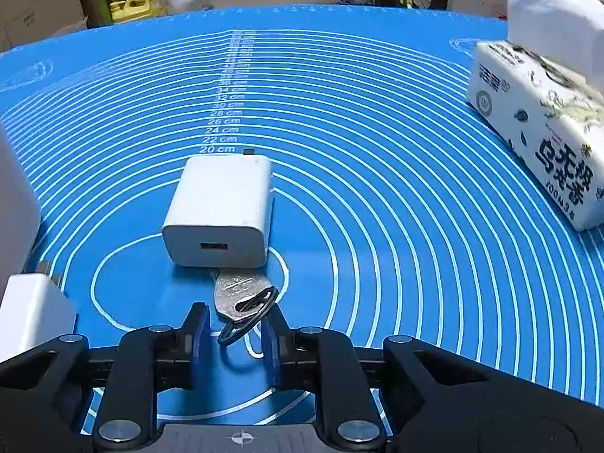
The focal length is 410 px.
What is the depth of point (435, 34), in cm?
33.4
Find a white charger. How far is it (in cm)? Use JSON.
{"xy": [218, 219], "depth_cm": 17.4}
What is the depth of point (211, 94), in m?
0.297
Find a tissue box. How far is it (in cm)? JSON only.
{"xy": [585, 160], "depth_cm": 15.2}
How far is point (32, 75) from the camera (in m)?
0.386
